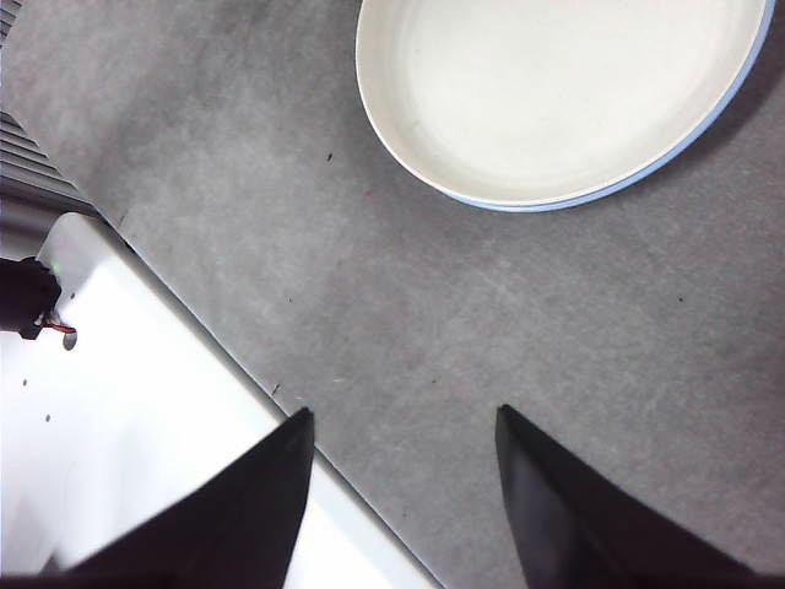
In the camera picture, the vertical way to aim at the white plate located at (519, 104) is up.
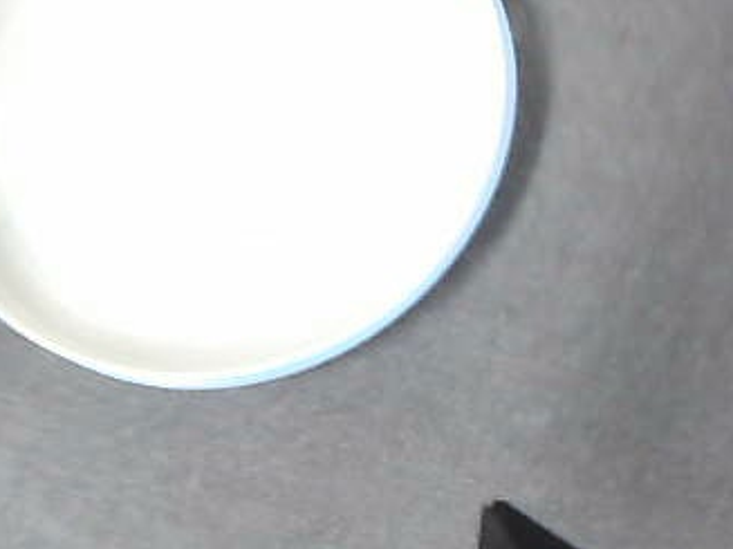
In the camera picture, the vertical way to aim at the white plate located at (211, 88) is up.
